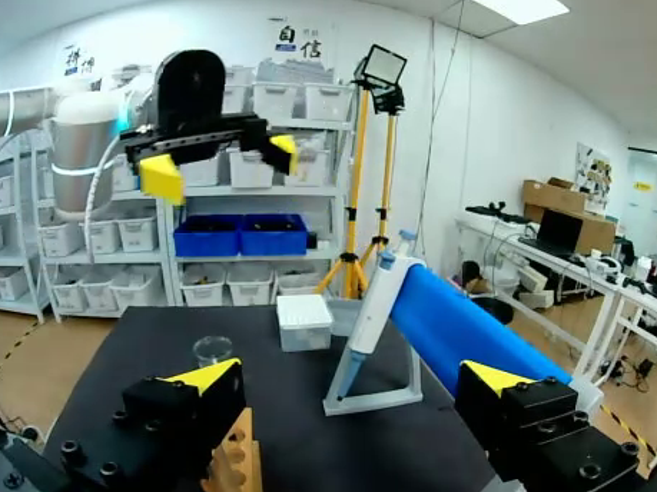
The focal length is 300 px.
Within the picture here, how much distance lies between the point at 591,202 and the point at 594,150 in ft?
2.562

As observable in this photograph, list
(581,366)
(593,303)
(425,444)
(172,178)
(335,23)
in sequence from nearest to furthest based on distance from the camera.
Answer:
(172,178), (425,444), (581,366), (335,23), (593,303)

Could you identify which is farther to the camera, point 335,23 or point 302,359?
point 335,23

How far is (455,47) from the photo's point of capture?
223.4cm

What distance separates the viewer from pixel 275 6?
1.870 meters

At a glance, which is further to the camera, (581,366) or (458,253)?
(458,253)

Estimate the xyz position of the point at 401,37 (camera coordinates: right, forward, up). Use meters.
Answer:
(0.594, 2.137, 1.840)

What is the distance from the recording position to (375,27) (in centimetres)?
207.3

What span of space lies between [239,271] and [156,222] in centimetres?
71.1

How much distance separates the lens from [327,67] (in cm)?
211.8

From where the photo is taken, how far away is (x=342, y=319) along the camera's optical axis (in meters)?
0.676

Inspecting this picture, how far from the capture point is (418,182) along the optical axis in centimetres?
252.3

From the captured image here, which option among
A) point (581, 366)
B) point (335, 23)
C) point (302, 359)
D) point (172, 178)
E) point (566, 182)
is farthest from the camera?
point (566, 182)

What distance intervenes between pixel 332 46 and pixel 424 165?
1.297 metres

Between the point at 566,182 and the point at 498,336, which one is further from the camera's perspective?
the point at 566,182

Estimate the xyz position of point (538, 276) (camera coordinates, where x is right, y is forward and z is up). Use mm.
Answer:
(2044, 2419, -282)

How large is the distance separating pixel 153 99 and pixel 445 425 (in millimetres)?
562

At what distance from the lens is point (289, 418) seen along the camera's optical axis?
40.7 cm

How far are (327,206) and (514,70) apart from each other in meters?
2.556

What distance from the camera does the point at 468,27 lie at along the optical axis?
82.62 inches

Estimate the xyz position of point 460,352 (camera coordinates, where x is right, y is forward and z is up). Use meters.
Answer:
(0.101, 0.206, -0.082)

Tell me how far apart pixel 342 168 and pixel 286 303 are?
5.614ft

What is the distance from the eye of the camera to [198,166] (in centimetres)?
168.4
